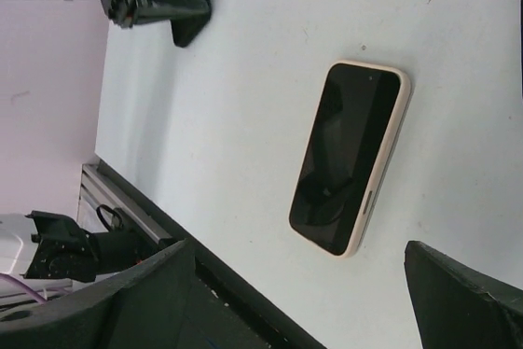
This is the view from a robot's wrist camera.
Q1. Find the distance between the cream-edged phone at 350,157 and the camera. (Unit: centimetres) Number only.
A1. 28.4

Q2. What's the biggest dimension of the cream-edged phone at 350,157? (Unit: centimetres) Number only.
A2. 14.8

